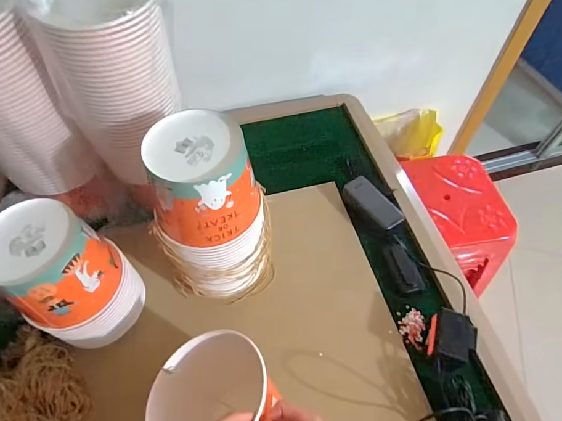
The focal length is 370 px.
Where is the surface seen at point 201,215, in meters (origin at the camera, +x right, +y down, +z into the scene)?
(-0.104, 0.006, 0.481)

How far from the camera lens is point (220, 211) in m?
0.488

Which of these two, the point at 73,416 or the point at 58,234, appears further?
the point at 73,416

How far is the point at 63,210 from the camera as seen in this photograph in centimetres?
51.3

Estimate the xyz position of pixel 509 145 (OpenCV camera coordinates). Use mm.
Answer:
(1413, -405, 2349)

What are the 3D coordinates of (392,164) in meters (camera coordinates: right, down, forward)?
(0.254, -0.105, 0.863)

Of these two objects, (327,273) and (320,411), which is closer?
(320,411)

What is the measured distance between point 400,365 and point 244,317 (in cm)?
27.3

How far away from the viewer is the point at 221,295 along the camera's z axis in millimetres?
688

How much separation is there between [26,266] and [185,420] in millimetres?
283

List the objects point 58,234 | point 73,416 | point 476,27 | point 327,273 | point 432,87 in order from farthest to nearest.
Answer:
1. point 432,87
2. point 476,27
3. point 327,273
4. point 73,416
5. point 58,234

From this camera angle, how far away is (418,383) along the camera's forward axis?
0.613m

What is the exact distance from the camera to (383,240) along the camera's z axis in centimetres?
73.9

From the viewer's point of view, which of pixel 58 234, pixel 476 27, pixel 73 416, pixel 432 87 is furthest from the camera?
pixel 432 87

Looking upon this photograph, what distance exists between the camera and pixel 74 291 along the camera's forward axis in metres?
0.513

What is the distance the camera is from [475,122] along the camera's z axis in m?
1.402

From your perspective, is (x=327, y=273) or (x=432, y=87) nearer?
(x=327, y=273)

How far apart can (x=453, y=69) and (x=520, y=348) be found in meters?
0.992

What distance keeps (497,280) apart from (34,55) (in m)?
1.588

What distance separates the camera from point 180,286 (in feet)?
2.281

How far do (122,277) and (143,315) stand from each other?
0.353ft

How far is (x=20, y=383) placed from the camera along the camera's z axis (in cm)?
56.5

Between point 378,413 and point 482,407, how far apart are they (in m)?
0.144
